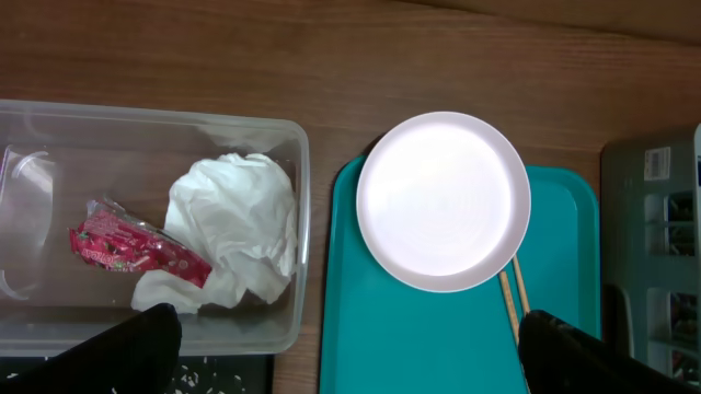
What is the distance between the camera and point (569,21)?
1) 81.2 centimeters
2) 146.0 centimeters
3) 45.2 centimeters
3)
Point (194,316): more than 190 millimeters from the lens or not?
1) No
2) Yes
2)
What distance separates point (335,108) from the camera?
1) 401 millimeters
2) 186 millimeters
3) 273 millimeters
1)
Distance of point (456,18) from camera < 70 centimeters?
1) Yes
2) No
1)
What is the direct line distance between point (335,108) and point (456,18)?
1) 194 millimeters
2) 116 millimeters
1)
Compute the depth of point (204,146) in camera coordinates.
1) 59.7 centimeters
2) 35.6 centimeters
2)
